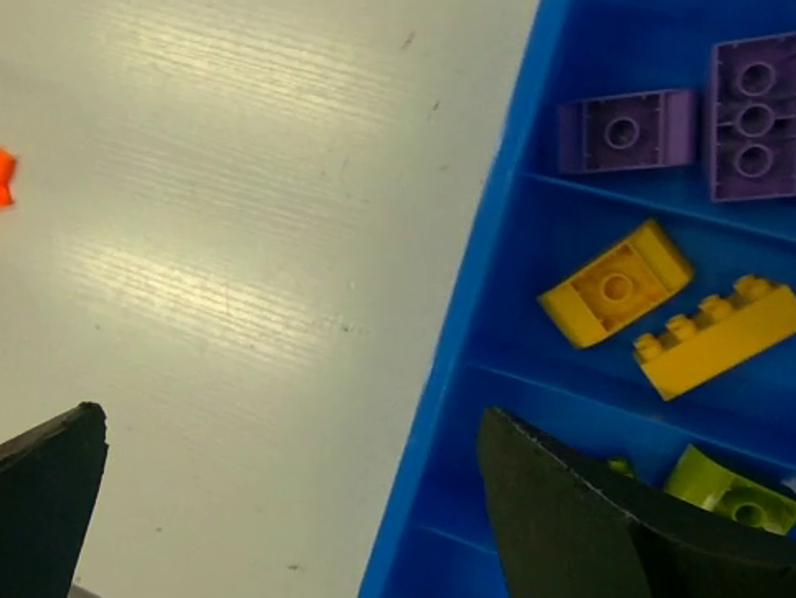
<question>If the gripper swept sideways toward the small lime-green studded plastic brick at (701, 481), which of its sides, left or right, would the gripper reach first, as seen from the camera?
[A] left [B] right</question>
<answer>A</answer>
<question>The small lime-green studded plastic brick at (701, 481) would fall on which page of a book spread, right or left, if the image is printed mirrored?
[A] right [B] left</question>
<answer>B</answer>
